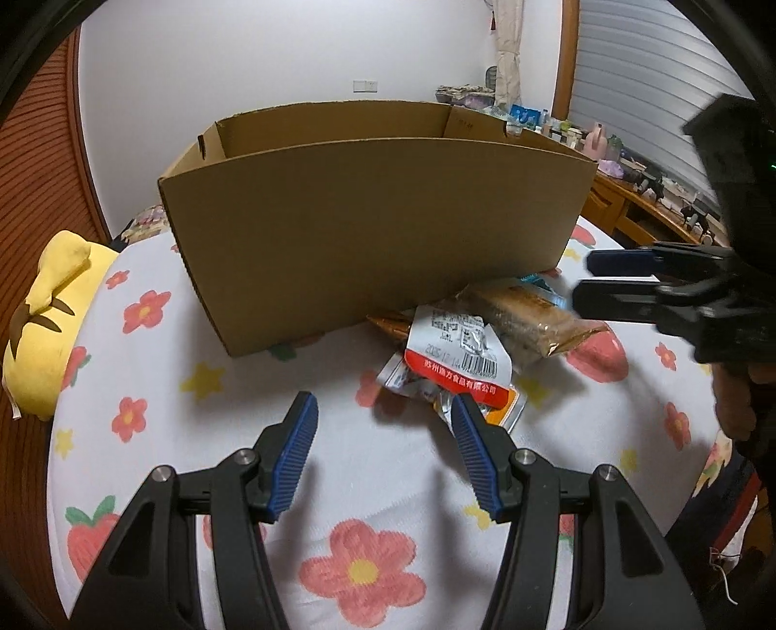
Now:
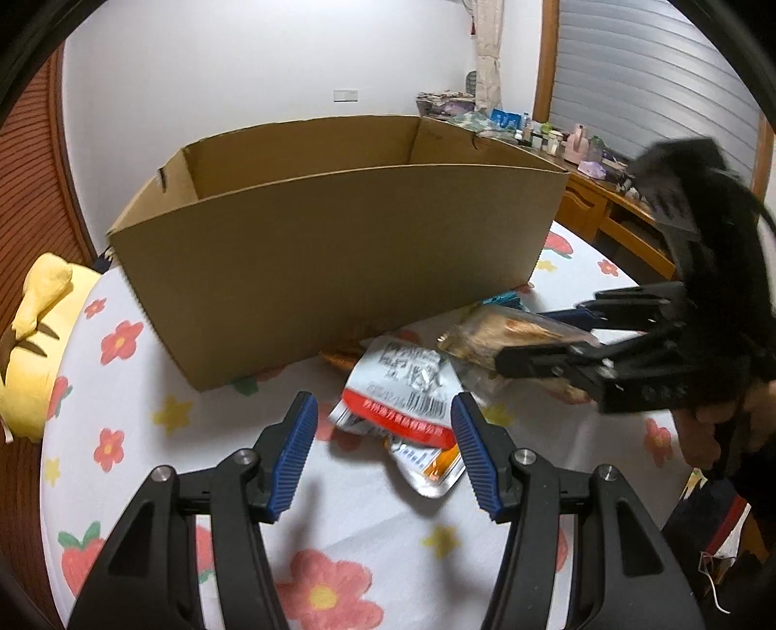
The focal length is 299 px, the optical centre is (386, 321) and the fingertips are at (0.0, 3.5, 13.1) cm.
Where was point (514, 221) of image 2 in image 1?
[547, 204]
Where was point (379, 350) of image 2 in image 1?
[427, 316]
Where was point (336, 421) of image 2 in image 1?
[384, 384]
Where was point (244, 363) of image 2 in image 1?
[282, 328]
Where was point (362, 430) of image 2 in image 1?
[410, 392]
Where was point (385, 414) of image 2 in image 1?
[444, 373]
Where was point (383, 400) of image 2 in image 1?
[441, 360]
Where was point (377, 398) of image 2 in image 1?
[435, 359]
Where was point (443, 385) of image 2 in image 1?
[489, 348]
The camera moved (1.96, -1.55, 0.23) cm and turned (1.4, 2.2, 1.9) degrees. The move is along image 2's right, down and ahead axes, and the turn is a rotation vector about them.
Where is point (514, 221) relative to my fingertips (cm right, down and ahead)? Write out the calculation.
Match in image 1: (547, 204)
Lens distortion: too large to triangulate
Estimated depth ≈ 19.5 cm
Right of the camera ≈ 9.4 cm
Down from the camera ≈ -7.3 cm
From the fingertips = (right, down, depth) − fingertips = (9.4, -7.3, 19.5) − (0.0, 3.5, 13.1) = (9.4, -10.8, 6.4) cm
Would the fingertips close on that exact spot? no
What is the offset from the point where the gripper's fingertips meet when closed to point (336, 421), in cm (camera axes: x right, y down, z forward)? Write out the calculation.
Match in image 1: (384, 384)
Lens distortion: small
Corrected for the turn = (384, 384) rotated by (-1.4, -2.2, -1.9) degrees = (375, 392)
Disparity in x = 375 − 336 = 39 px
Pixels from centre = 375 − 386 = -11 px
Depth = (focal length × move right − pixels from centre × move ahead) / disparity = (299 × 1.96 − (-11) × 0.23) / 39 = (586.04 − (-2.53)) / 39 = 588.57 / 39 = 15.1 cm
Right of the camera ≈ -2.6 cm
Down from the camera ≈ 5.3 cm
From the fingertips = (right, down, depth) − fingertips = (-2.6, 5.3, 15.1) − (0.0, 3.5, 13.1) = (-2.6, 1.8, 2.0) cm
Would the fingertips close on that exact spot? no
